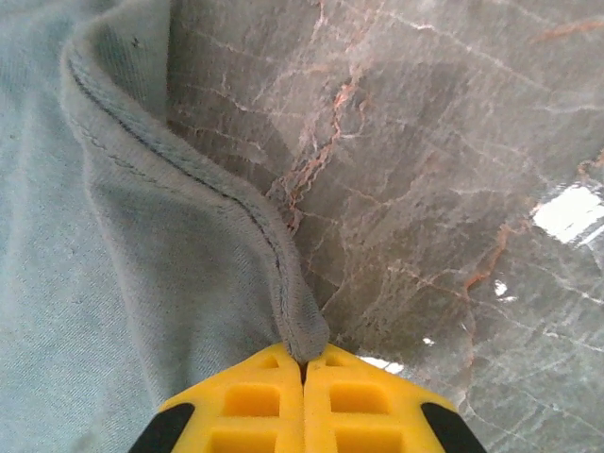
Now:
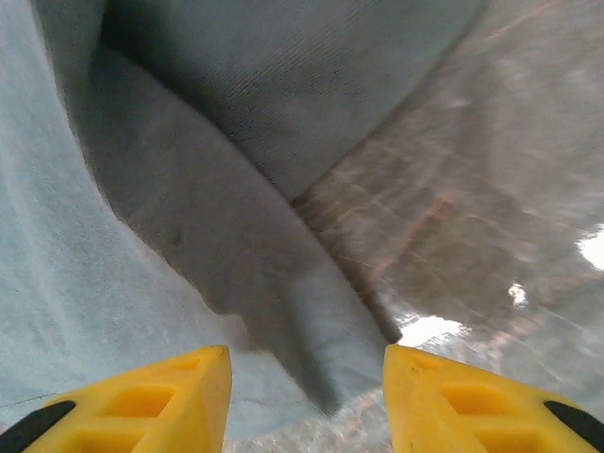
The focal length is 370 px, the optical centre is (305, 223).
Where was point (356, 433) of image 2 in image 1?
hidden
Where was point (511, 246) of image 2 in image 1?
[241, 150]
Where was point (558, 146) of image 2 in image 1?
[240, 32]
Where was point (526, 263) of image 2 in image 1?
[260, 165]
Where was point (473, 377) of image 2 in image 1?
on the gripper
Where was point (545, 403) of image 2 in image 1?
on the gripper
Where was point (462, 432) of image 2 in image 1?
on the gripper
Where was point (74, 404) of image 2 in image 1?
on the gripper
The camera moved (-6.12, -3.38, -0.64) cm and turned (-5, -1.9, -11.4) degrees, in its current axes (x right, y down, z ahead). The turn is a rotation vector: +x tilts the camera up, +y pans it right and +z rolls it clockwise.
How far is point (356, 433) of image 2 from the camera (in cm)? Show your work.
Match in image 1: hidden, so can't triangulate
Estimated depth ≈ 12.8 cm
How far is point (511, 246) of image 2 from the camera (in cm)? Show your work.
Match in image 1: (241, 150)
Lens distortion: small
Corrected for the turn = (241, 150) rotated by (5, 1.9, 11.4) degrees = (271, 106)
Shift in x = 271 - 511 = -240 px
Pixels from centre = 271 - 305 = -34 px
Depth = (focal length * move right - pixels from centre * move ahead) / shift = (370 * (-6.12) - (-34) * (-0.64)) / (-240) = (-2264.4 - 21.76) / (-240) = -2286.16 / (-240) = 9.5 cm
